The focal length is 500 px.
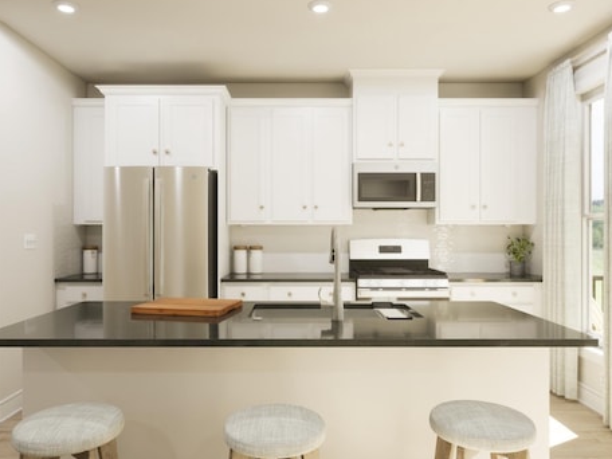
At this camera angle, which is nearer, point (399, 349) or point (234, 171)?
point (399, 349)

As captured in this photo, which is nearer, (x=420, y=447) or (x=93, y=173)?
(x=420, y=447)

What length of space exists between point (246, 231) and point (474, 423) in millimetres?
3482

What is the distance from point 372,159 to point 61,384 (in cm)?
318

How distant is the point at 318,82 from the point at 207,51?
1.24 metres

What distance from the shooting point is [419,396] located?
2.13 meters

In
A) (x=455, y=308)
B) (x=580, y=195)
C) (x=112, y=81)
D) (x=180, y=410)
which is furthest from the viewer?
(x=112, y=81)

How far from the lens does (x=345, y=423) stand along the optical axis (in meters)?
2.13

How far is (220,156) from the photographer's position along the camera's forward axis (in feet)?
14.3

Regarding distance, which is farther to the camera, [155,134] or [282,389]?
[155,134]

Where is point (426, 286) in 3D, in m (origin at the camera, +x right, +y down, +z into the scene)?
(1.03, 0.49, 4.32)

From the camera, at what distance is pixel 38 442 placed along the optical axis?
5.24 ft

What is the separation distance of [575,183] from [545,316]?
114cm

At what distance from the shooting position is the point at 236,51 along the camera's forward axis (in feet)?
13.4

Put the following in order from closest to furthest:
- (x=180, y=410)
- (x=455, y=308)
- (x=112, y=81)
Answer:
1. (x=180, y=410)
2. (x=455, y=308)
3. (x=112, y=81)

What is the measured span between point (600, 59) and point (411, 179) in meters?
1.65

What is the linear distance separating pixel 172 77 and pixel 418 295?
298cm

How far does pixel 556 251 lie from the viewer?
4.11m

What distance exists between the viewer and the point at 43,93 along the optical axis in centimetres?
411

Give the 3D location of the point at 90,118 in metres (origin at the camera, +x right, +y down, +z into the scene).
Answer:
(-1.98, -1.02, 4.59)

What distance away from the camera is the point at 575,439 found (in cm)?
318

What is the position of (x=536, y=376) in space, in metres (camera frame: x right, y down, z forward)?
(0.96, 0.62, 2.12)

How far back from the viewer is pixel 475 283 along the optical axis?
173 inches
